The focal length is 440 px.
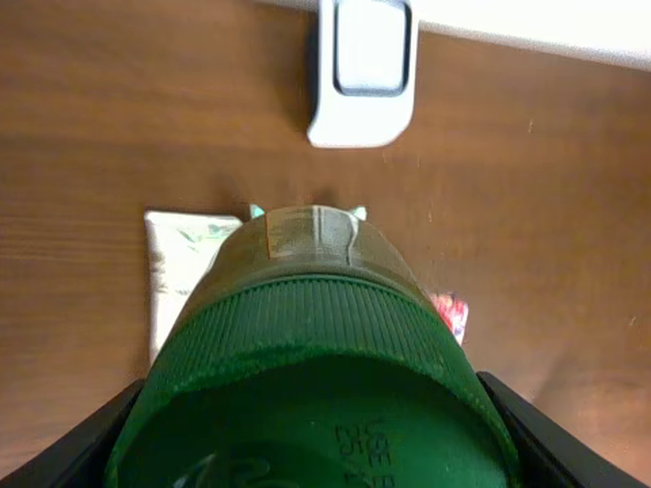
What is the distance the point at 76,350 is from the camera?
0.352 m

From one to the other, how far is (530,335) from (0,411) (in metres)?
0.514

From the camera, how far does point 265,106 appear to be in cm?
42.0

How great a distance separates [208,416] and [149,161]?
363mm

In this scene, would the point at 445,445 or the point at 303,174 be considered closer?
the point at 445,445

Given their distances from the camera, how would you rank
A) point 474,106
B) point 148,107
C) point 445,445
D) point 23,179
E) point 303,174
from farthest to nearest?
1. point 474,106
2. point 303,174
3. point 148,107
4. point 23,179
5. point 445,445

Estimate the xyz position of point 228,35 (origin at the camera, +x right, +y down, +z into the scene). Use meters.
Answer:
(-0.092, -0.196, 0.412)

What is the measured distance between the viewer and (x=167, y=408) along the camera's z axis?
0.060m

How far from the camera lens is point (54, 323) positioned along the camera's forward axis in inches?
13.72

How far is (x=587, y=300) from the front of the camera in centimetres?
53.4

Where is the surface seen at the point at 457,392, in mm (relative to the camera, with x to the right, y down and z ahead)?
(18, 21, 61)

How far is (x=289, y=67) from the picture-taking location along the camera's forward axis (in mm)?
430

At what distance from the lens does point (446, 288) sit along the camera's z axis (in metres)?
0.470

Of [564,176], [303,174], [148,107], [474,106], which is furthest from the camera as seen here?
[564,176]

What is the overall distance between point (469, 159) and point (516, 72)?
5.15 inches

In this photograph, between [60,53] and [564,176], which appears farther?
[564,176]

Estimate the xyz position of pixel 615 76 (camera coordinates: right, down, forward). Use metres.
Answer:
(0.379, -0.219, 0.578)

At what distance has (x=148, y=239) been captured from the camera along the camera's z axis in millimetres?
375

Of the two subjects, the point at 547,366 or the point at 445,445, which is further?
the point at 547,366

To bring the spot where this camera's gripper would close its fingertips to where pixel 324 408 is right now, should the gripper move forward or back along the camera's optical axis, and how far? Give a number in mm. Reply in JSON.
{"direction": "back", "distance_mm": 35}

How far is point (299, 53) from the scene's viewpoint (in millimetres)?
434

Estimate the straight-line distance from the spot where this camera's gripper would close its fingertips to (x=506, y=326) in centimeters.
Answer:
45.0

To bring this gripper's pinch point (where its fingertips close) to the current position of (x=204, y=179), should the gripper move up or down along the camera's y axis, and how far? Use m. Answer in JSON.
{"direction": "up", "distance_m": 0.092}

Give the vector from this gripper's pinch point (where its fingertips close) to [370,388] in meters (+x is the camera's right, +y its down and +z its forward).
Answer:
(0.009, -0.014, -0.034)

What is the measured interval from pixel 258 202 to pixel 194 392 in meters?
0.357

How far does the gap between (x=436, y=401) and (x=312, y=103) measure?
376 mm

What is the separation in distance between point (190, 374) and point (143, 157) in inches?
14.24
